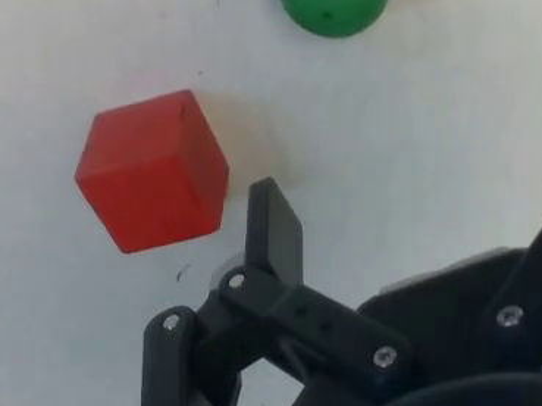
Could you tell me whether the block located at column 152, row 172 would fit into a gap 10 cm wide? (yes/no)
Yes.
camera to the block located at column 152, row 172 distance pls
38.4 cm.
